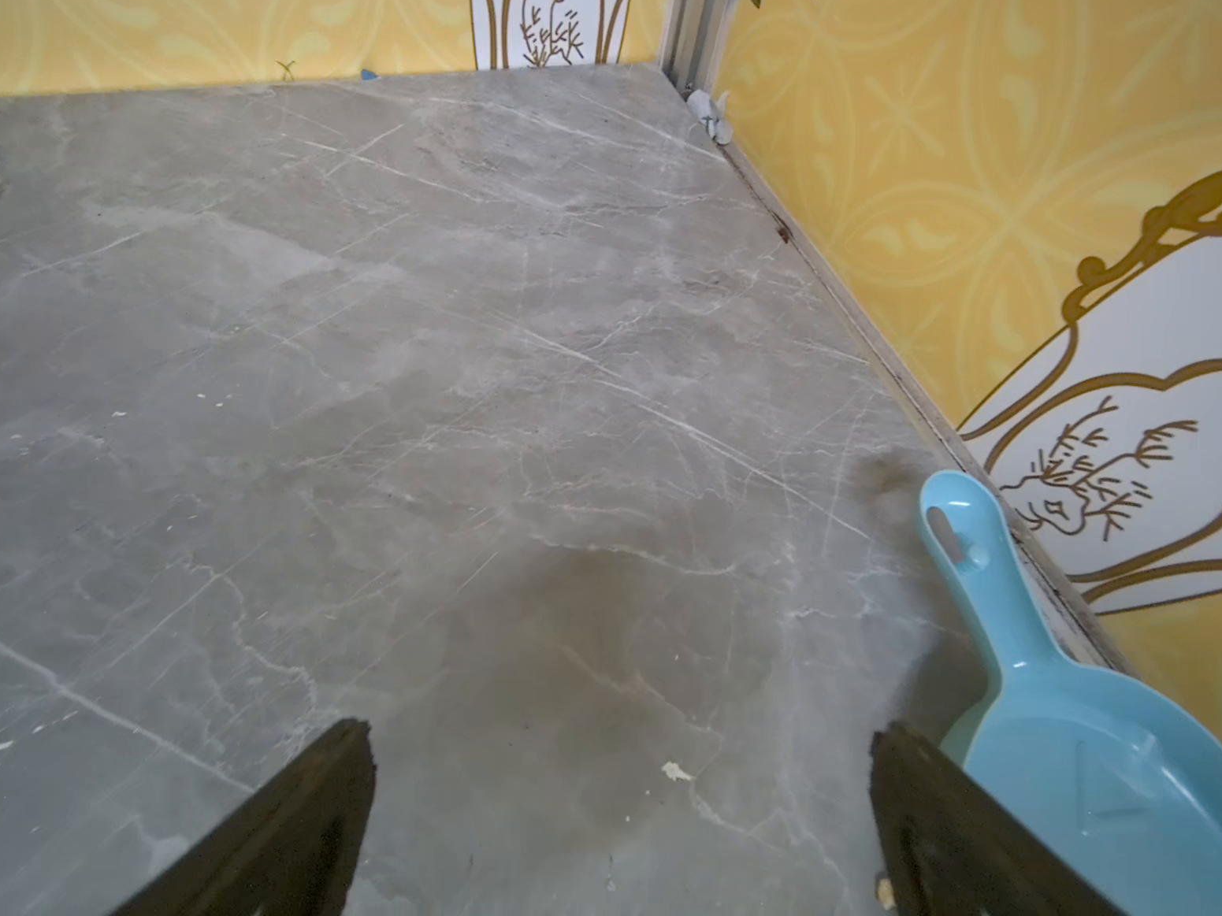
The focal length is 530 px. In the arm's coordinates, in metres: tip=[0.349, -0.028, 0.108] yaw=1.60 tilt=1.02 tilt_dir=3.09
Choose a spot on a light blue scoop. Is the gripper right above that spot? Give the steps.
Light blue scoop: pixel (1102, 766)
Spot straight below the gripper: (565, 773)
Gap right in the image ≈ 0.199 m
Gap up in the image ≈ 0.004 m
Image right, in the arm's axes = (cos(yaw), sin(yaw)) = (cos(1.60), sin(1.60)) = (-0.029, 1.000)
Image up, in the arm's axes = (-sin(yaw), cos(yaw)) = (-1.000, -0.029)
Move = gap right · image right + gap up · image up = 0.199 · (-0.029, 1.000) + 0.004 · (-1.000, -0.029) = (-0.010, 0.199) m
New position = tip + move = (0.349, -0.028) + (-0.010, 0.199) = (0.339, 0.171) m
Length of the move = √((-0.010)² + 0.199²) = 0.199 m
Lined up (within 0.02 m)? 0.199 ≥ 0.02, so no
